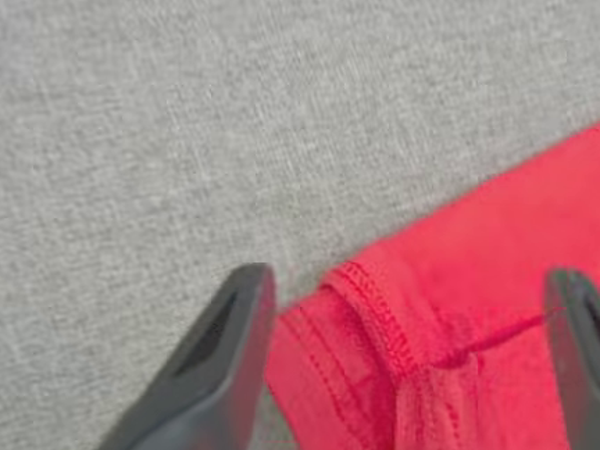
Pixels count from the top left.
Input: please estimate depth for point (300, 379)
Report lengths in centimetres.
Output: From the viewpoint of this photo, point (300, 379) is 17.1 cm away.
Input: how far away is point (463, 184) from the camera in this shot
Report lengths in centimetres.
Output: The camera sees point (463, 184) at a depth of 20.3 cm.
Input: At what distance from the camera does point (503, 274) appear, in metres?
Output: From the viewpoint of this photo, point (503, 274) is 0.187 m away.
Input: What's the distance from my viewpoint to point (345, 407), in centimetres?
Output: The z-distance from the camera to point (345, 407) is 17.0 cm.
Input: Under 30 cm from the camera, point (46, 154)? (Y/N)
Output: Y
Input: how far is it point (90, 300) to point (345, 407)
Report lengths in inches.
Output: A straight line from point (90, 300) to point (345, 407) would be 2.9 in long.
